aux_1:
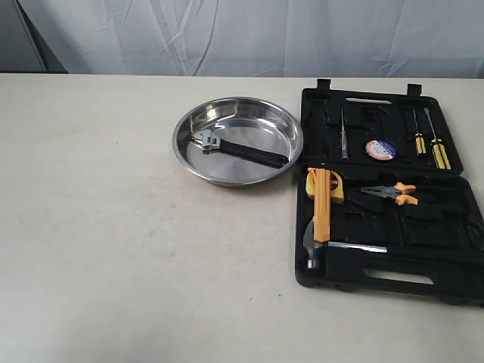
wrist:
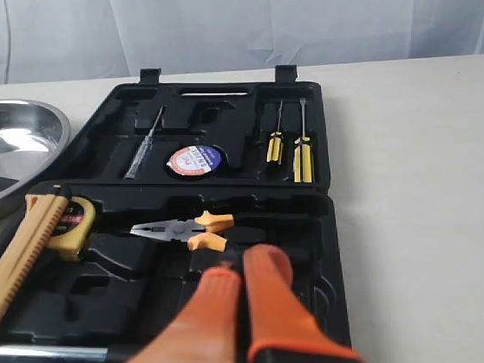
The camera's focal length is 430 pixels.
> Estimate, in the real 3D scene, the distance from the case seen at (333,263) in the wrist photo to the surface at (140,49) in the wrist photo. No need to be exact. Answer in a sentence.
Between the case seen at (333,263) in the wrist photo and the surface at (140,49) in the wrist photo, the distance is 558 mm.
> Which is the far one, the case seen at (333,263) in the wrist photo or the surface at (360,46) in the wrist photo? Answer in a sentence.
When the case seen at (333,263) in the wrist photo and the surface at (360,46) in the wrist photo are compared by camera distance, the farther is the surface at (360,46) in the wrist photo.
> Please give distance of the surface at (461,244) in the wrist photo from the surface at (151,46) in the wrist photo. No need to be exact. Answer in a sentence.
A string stretched from the surface at (461,244) in the wrist photo to the surface at (151,46) in the wrist photo would measure 573 mm.
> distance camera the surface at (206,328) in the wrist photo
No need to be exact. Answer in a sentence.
The surface at (206,328) in the wrist photo sits 78 mm from the camera.
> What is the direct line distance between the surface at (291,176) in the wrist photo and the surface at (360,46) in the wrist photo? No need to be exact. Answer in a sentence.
The real-world distance between the surface at (291,176) in the wrist photo and the surface at (360,46) in the wrist photo is approximately 414 mm.
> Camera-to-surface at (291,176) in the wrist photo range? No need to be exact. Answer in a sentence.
The picture puts the surface at (291,176) in the wrist photo at a depth of 429 mm.
